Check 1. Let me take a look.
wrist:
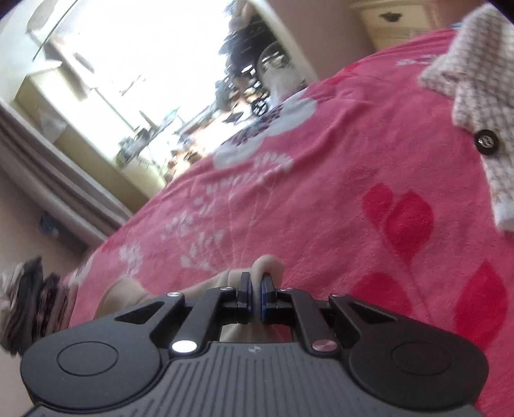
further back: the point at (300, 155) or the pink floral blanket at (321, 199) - The point at (300, 155).
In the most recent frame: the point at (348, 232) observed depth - 175 millimeters.
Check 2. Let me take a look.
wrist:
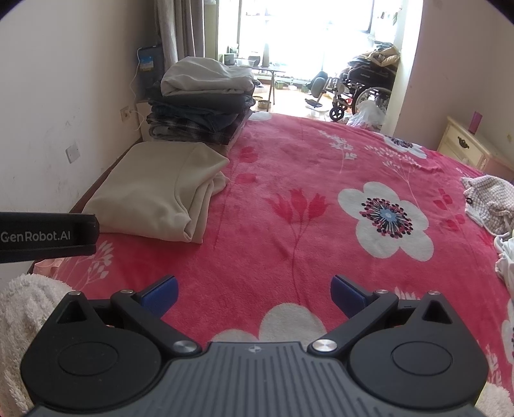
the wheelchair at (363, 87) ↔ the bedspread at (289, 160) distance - 1819 millimeters.
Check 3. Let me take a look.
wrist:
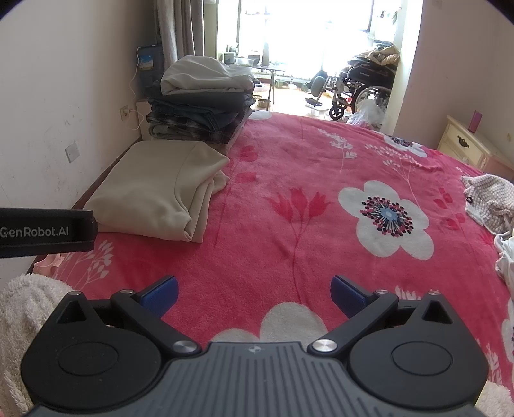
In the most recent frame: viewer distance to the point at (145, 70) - 1142 millimeters.
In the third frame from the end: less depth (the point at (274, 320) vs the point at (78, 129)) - The point at (274, 320).
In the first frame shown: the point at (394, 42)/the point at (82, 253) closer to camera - The point at (394, 42).
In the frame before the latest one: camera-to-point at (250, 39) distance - 2138 millimeters.
